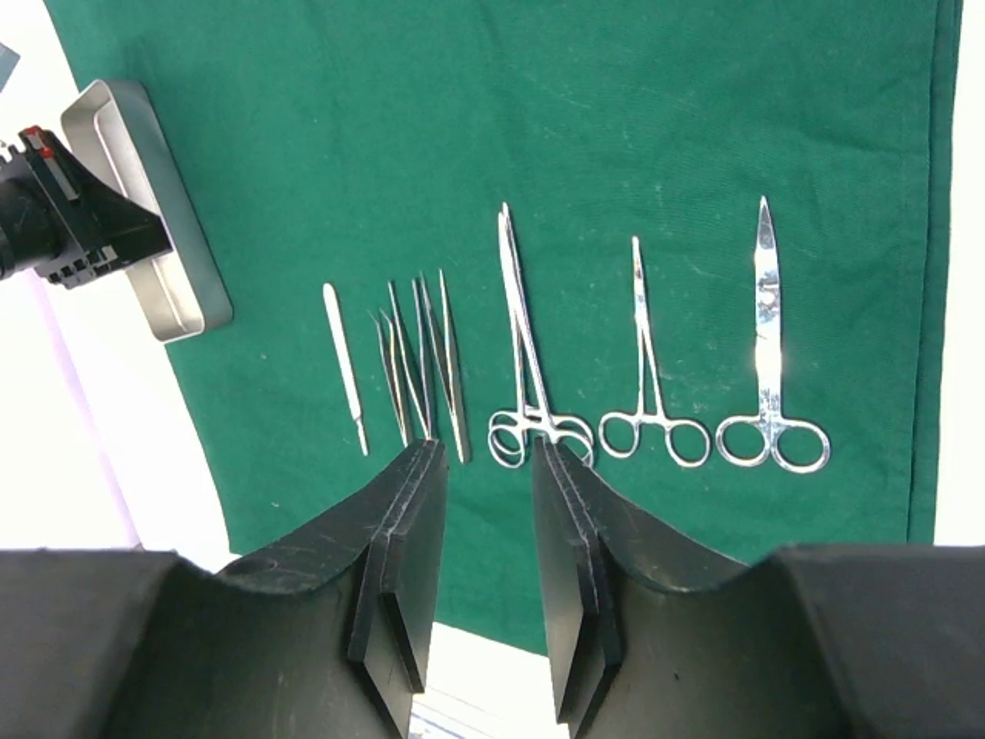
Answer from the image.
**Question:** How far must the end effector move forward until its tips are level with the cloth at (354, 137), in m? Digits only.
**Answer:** 0.269

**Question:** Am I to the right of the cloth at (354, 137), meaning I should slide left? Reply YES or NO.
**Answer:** YES

